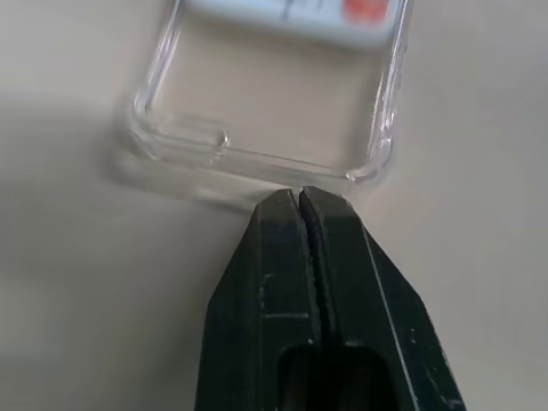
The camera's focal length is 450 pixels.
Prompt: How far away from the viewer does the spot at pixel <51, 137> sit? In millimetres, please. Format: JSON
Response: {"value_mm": 101}

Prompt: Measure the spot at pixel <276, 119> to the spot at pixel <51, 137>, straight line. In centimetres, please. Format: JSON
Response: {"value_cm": 5.2}

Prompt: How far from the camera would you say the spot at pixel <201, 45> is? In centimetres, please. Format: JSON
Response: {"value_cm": 10.8}

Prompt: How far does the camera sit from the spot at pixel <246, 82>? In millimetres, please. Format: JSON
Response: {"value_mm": 106}

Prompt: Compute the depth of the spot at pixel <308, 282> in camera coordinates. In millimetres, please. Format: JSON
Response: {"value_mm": 64}

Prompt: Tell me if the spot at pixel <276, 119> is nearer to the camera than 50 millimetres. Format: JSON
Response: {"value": false}

